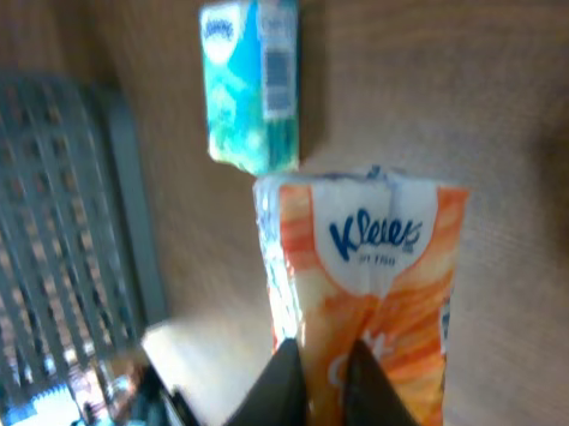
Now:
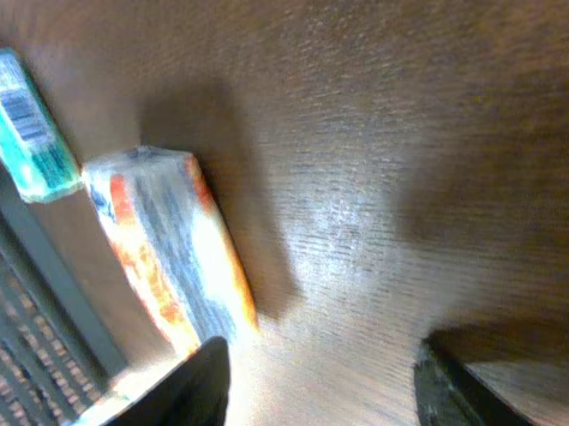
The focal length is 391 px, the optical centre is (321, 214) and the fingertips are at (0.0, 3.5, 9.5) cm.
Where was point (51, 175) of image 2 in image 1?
[275, 151]
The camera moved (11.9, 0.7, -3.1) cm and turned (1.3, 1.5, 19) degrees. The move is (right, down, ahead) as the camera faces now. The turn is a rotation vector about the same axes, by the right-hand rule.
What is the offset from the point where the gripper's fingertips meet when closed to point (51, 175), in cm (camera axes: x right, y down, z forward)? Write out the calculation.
Same point in image 1: (275, 151)
Lens distortion: small
Corrected for the turn = (275, 151) rotated by (-1.3, -1.5, -19) degrees = (248, 180)
Disparity in x = 248 - 51 = 197 px
Pixels from centre = 248 - 321 = -73 px
Depth = (focal length * move right - pixels from centre * move ahead) / disparity = (391 * 11.9 - (-73) * (-3.1)) / 197 = (4652.9 - 226.3) / 197 = 4426.6 / 197 = 22.5 cm
Right of the camera ~ -15.8 cm
Down from the camera ~ -2.2 cm
From the fingertips = (right, down, depth) - fingertips = (-15.8, -2.2, 22.5) - (0.0, 3.5, 9.5) = (-15.8, -5.7, 13.0) cm
Would closing now pinch that exact spot? no
